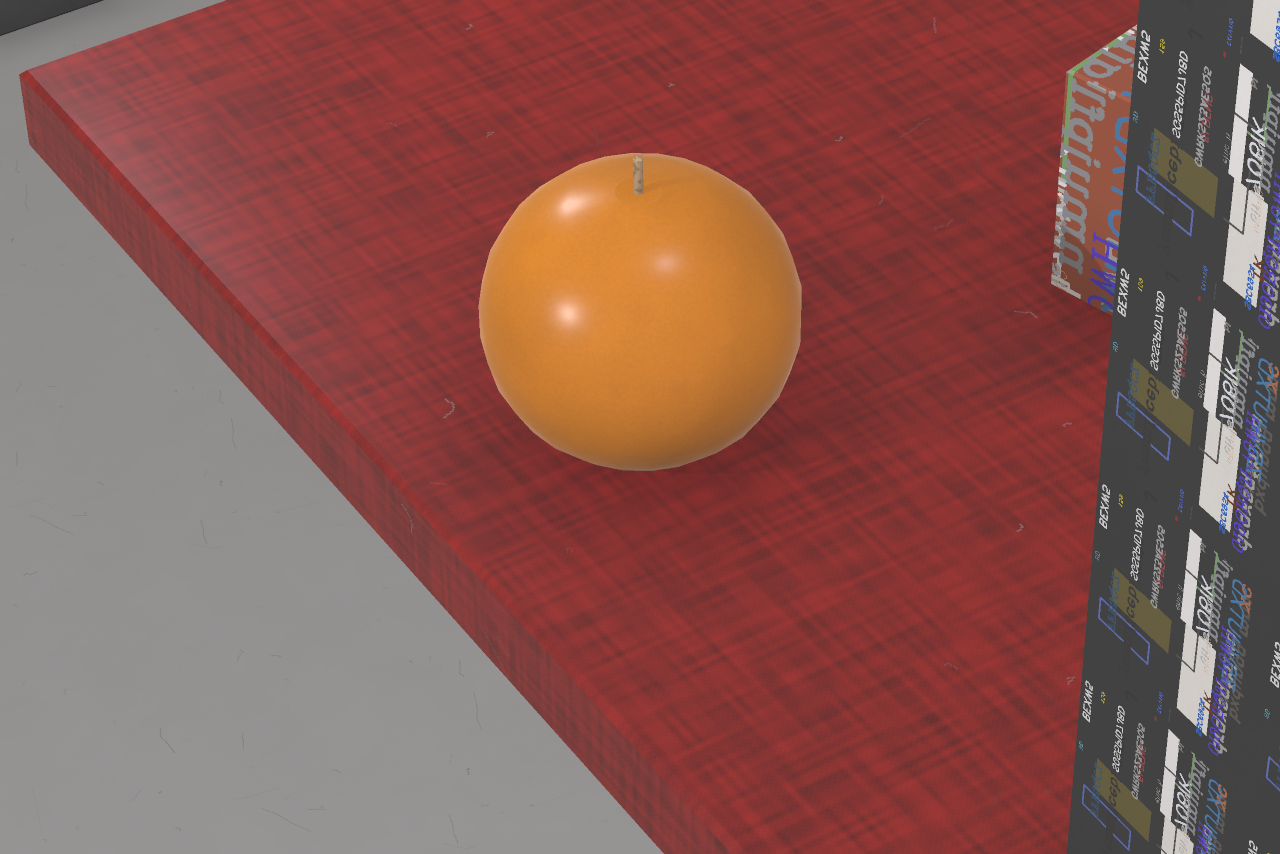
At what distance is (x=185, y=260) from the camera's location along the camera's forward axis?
3.460 ft

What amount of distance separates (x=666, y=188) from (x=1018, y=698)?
0.156 meters

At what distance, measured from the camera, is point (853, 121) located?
3.595 feet

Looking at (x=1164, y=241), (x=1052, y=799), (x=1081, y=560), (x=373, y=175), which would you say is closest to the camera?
(x=1164, y=241)

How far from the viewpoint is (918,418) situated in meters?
0.991

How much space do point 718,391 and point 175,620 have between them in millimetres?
1413

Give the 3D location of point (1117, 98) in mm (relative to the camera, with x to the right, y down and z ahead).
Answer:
(125, -86, 979)

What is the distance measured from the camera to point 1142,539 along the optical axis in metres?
0.746

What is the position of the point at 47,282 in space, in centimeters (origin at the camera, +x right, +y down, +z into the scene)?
(-40.9, -10.0, 257.3)

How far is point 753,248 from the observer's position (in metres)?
0.940

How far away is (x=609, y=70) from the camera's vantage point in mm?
1118

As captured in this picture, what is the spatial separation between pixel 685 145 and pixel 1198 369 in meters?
0.400

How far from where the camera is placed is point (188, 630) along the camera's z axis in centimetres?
230.1

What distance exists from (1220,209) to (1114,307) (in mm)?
49

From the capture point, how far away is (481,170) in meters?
1.080

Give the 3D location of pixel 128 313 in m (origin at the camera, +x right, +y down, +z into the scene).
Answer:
(-0.349, -0.078, 2.545)

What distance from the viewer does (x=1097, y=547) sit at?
763mm

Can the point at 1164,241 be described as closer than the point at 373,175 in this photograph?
Yes

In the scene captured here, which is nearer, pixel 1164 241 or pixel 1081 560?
pixel 1164 241

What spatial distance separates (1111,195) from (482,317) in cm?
17.6

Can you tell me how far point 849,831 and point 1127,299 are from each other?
0.664 ft

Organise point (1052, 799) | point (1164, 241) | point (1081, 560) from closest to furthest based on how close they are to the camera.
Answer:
point (1164, 241), point (1052, 799), point (1081, 560)

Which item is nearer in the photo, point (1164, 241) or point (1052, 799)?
point (1164, 241)
